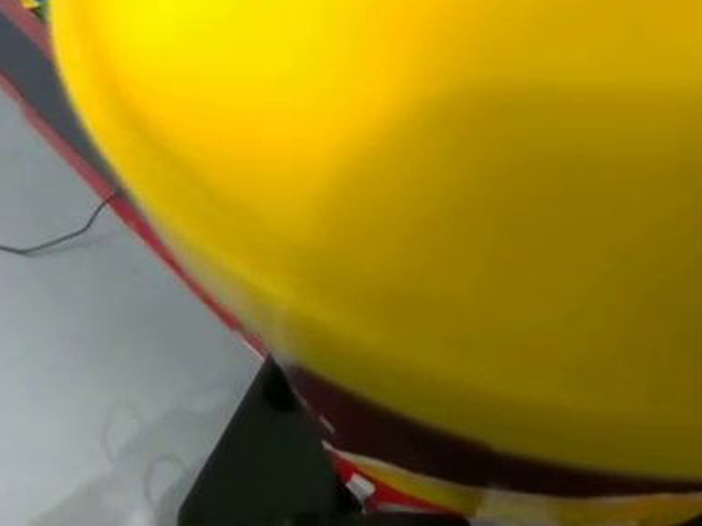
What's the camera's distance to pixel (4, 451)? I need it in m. 1.288
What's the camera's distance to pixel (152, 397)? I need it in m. 1.304
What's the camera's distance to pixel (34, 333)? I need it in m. 1.402
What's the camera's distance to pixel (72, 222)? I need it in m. 1.522
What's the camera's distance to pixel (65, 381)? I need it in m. 1.344
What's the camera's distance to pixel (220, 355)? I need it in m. 1.328
